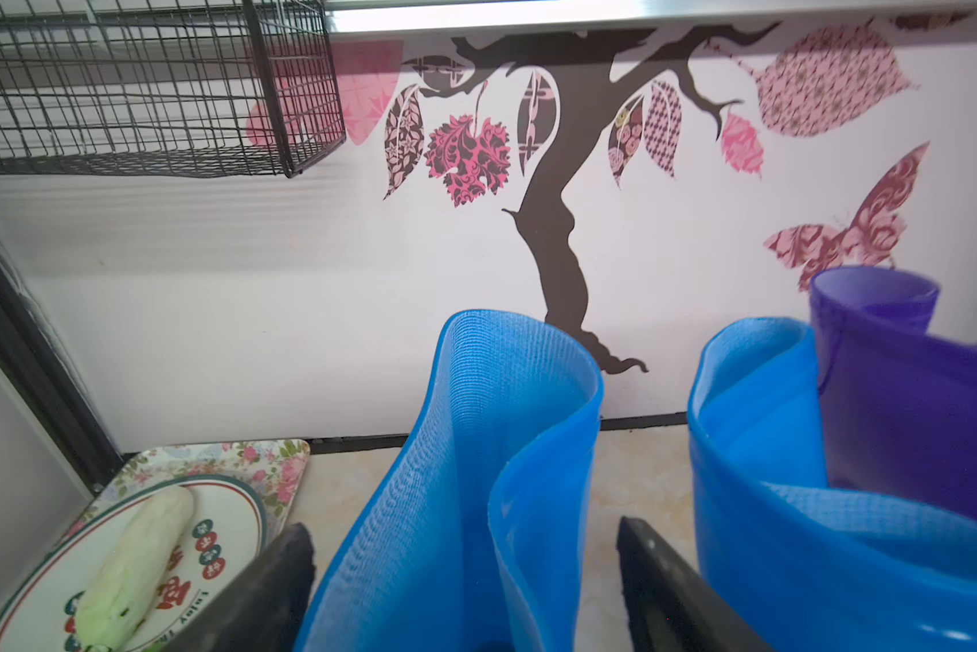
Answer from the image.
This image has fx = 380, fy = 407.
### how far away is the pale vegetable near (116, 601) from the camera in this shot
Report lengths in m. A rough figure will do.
0.29

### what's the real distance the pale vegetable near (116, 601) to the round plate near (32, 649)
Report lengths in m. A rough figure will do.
0.07

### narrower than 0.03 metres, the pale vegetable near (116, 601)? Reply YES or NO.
NO.

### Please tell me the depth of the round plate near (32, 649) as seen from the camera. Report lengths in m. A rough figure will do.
0.29

